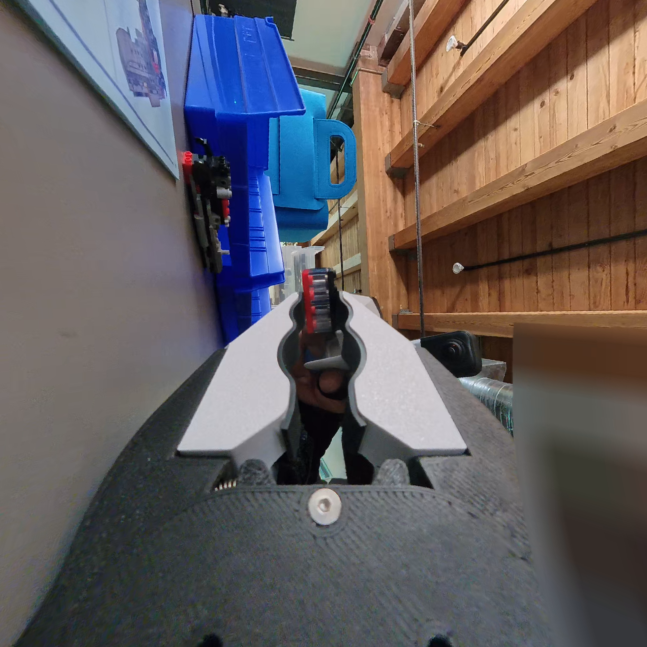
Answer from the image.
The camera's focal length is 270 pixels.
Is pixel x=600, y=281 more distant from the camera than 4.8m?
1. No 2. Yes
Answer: 1.
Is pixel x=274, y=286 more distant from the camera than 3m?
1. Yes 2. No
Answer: 2.
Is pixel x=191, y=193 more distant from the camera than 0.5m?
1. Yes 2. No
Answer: 2.
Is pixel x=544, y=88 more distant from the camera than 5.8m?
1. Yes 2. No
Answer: 2.
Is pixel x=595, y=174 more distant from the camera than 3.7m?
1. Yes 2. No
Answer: 2.
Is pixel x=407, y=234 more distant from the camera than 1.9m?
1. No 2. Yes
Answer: 2.
